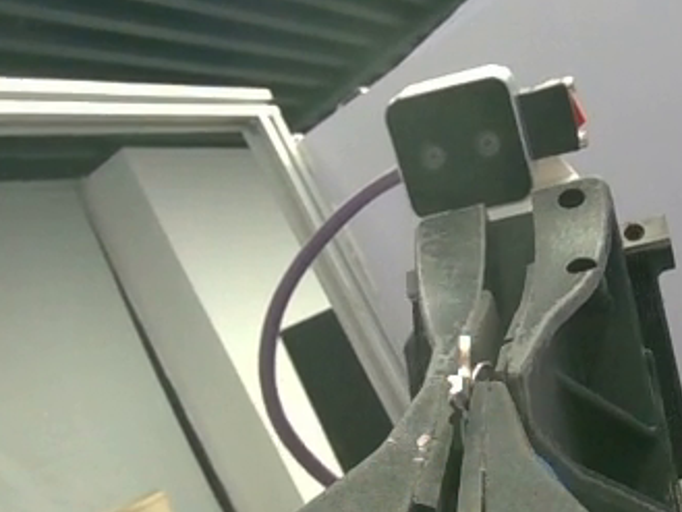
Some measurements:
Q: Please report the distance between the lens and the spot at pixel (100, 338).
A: About 350.6 cm.
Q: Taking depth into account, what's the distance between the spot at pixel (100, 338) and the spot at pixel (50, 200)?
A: About 60.2 cm.
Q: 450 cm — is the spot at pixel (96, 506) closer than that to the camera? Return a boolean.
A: True
